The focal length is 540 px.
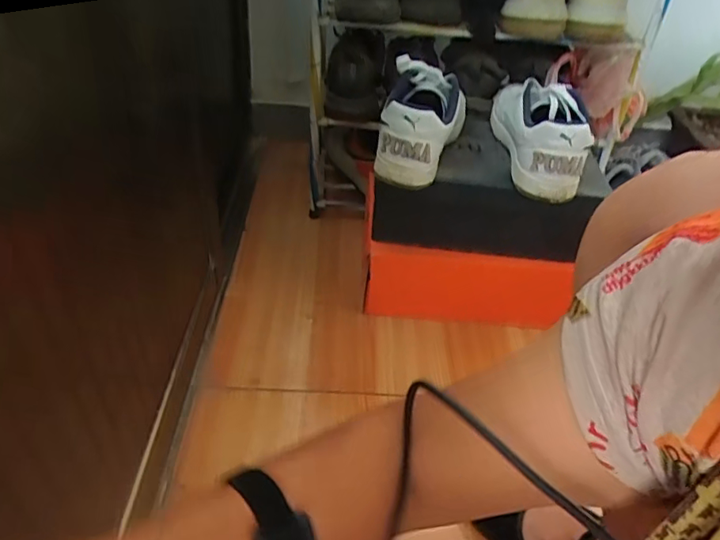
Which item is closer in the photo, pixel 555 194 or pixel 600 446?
pixel 600 446

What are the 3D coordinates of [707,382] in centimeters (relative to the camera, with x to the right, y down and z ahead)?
(13.9, 4.5, 21.7)

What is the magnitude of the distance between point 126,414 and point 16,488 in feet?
0.715

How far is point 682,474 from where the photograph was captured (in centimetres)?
23.3

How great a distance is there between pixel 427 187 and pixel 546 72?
35.9cm

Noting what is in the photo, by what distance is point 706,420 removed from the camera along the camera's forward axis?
217 mm

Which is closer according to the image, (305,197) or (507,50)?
(507,50)

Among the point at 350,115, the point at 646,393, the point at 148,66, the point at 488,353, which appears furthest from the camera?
the point at 350,115

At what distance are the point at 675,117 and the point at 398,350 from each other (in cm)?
92.7

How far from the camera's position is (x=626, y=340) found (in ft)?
0.800

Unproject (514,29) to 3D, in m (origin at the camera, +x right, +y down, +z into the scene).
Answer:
(0.247, -0.383, 0.865)

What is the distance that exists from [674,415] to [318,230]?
891mm

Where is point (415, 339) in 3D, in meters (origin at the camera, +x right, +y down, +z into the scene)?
(0.089, 0.110, 0.865)

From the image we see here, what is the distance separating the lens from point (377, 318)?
0.845m

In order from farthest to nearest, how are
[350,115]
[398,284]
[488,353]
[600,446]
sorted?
[350,115] → [488,353] → [398,284] → [600,446]

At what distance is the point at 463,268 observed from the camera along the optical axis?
30.04 inches

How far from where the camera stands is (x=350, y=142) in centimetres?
102.3

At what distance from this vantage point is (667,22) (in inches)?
34.00

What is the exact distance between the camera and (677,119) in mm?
1272

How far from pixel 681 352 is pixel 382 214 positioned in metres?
0.553

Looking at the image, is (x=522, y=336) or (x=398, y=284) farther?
(x=522, y=336)

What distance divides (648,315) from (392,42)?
2.846ft

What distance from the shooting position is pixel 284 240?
105.7cm
